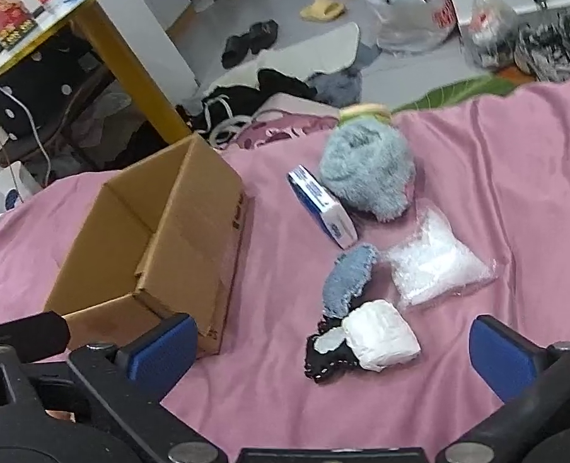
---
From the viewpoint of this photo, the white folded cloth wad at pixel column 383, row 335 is 0.3 m away.
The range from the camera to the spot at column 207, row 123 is 1.4 m.
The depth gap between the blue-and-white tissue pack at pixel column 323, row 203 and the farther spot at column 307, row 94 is 1.0 m.
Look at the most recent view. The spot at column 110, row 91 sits 1.6 m from the camera.
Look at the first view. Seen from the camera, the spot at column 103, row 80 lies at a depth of 1.5 m.
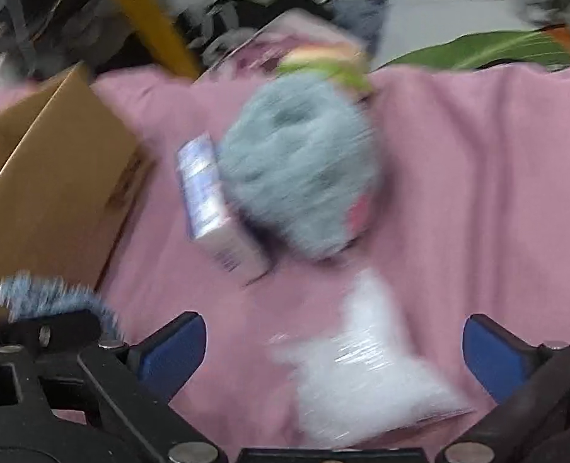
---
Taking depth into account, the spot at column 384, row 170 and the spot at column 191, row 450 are 0.2 m apart.
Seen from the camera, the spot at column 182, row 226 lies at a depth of 0.3 m.
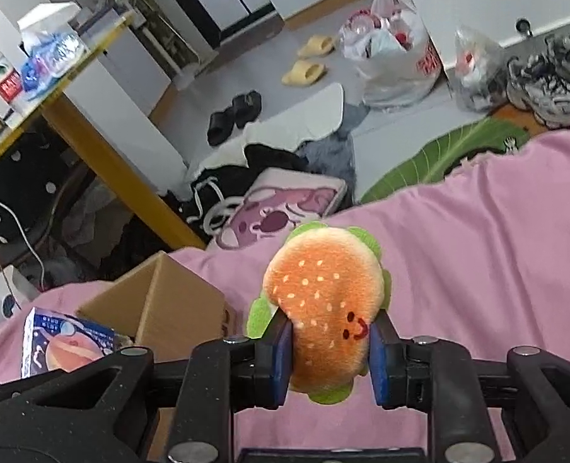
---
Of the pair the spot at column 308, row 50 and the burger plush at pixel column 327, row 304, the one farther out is the spot at column 308, row 50.
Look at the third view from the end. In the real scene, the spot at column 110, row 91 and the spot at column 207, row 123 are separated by 0.5 m, point to point.
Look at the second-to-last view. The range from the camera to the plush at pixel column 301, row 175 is 0.2 m.
